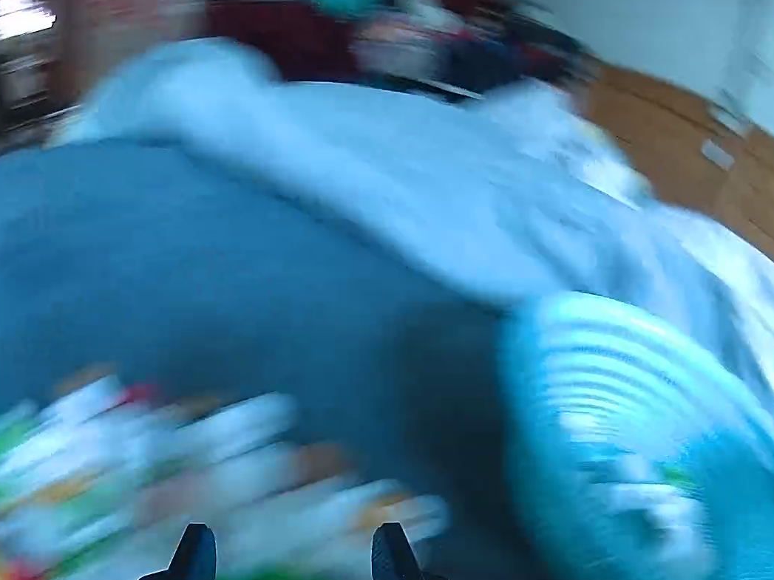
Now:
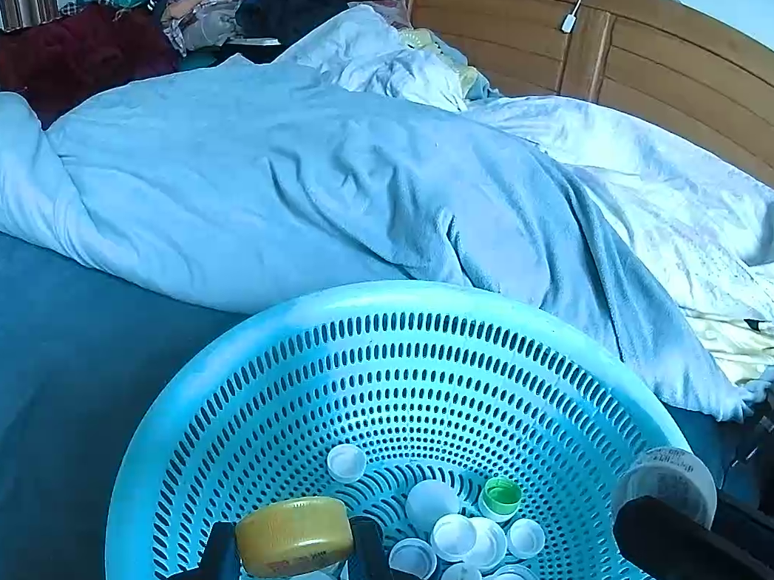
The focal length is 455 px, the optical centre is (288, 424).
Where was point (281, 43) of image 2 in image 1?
[468, 94]
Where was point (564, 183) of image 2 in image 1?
[712, 285]
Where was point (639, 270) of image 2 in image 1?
[755, 360]
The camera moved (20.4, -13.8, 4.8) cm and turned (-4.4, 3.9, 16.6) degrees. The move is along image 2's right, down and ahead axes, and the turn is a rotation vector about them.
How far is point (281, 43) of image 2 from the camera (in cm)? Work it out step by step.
In image 1: (468, 94)
Lens distortion: too large to triangulate
Depth: about 97.7 cm
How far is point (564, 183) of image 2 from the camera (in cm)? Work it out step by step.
In image 1: (712, 285)
Lens distortion: too large to triangulate
Depth: about 41.7 cm
